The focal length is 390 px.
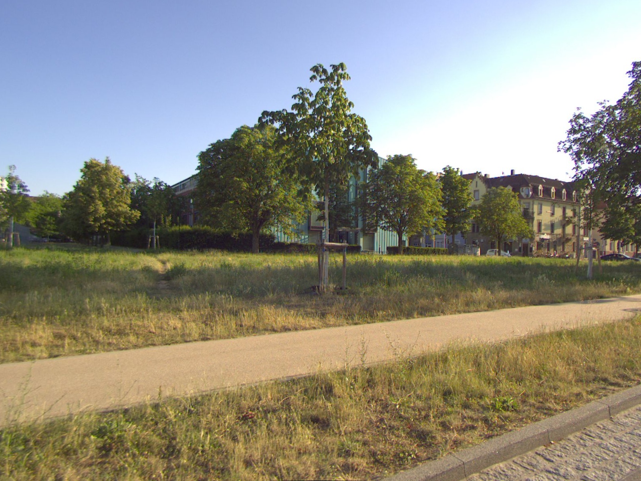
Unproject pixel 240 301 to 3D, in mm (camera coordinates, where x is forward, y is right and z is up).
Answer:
(8254, -1679, -1223)

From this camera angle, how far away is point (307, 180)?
7.86 m

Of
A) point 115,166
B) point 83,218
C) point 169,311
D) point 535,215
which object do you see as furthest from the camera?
point 535,215

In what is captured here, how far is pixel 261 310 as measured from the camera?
270 inches

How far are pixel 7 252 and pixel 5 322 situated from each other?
19.0 m

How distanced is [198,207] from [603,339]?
30.1 meters

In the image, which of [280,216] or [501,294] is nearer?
[501,294]

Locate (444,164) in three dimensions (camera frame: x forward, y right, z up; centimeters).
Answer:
(4790, 1509, 889)

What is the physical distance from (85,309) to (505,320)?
760cm

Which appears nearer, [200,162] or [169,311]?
[169,311]

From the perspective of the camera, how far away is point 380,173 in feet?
134

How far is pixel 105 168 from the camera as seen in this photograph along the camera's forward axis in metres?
39.2

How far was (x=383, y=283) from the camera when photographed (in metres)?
10.4

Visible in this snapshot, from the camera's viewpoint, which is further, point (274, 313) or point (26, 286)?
point (26, 286)

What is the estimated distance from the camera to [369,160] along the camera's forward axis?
28.2 ft

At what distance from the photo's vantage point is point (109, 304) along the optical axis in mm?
6990

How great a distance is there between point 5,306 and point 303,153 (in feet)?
19.0

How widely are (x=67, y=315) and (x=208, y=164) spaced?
27938 mm

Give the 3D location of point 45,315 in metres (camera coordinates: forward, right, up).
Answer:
(6.07, -4.23, -1.11)

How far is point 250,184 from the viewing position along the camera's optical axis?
1149 inches

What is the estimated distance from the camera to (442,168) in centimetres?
4761

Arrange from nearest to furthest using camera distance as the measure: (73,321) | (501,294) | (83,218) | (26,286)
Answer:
(73,321)
(26,286)
(501,294)
(83,218)

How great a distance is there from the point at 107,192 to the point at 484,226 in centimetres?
4398
